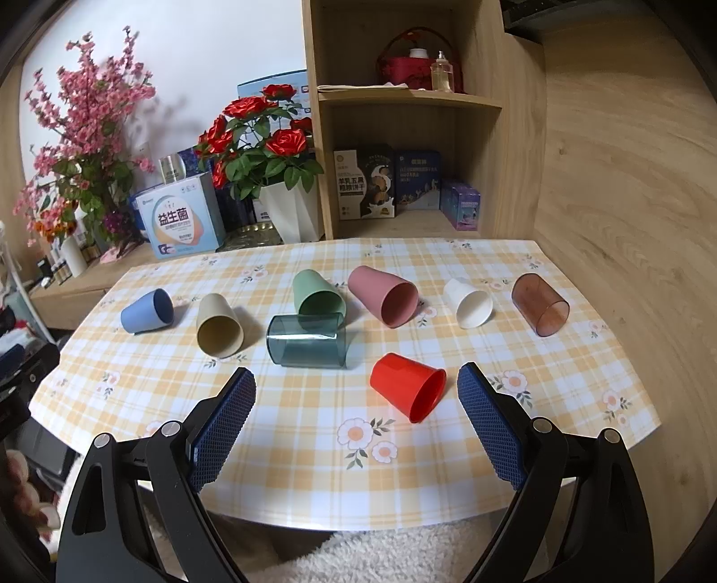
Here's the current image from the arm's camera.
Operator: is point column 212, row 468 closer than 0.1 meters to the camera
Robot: yes
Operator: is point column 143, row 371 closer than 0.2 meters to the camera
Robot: no
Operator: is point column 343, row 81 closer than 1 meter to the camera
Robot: yes
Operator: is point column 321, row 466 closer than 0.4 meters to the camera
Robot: yes
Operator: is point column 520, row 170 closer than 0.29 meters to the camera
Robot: no
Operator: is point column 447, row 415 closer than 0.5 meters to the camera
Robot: yes
